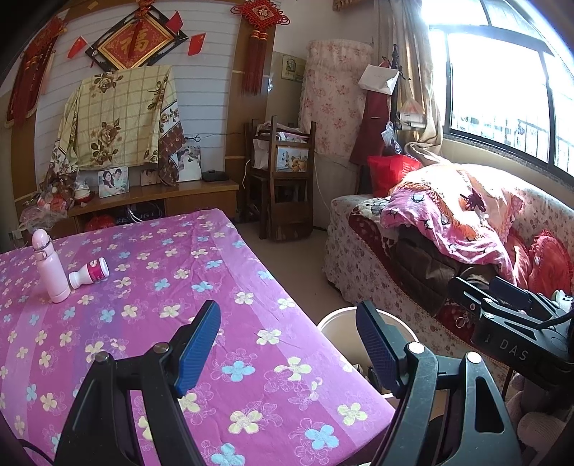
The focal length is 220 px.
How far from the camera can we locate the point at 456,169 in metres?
0.825

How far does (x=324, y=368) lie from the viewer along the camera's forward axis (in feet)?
0.931

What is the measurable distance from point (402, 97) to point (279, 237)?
1456mm

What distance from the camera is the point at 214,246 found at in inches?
23.20

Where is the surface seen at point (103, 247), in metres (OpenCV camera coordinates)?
(-0.571, 0.004, 0.513)

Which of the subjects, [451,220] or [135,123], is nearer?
[451,220]

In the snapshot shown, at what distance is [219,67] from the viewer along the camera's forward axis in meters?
1.268

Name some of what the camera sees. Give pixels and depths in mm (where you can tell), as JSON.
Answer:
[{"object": "upright pink flask", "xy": [50, 267]}, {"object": "purple flowered tablecloth", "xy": [201, 272], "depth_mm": 469}, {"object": "pink label", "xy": [90, 272]}]

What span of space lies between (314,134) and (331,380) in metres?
1.581

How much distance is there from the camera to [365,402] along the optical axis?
0.230 metres

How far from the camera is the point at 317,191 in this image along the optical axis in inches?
67.59

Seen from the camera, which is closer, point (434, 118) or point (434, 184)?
point (434, 184)

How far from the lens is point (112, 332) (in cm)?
27.3

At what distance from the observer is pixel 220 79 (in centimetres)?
132.9

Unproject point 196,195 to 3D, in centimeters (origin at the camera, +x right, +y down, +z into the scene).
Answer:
(-61.8, -35.1, 139.4)

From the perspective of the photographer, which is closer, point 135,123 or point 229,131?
point 135,123

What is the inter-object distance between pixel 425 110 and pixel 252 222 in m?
1.687

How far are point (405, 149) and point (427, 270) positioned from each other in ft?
3.301
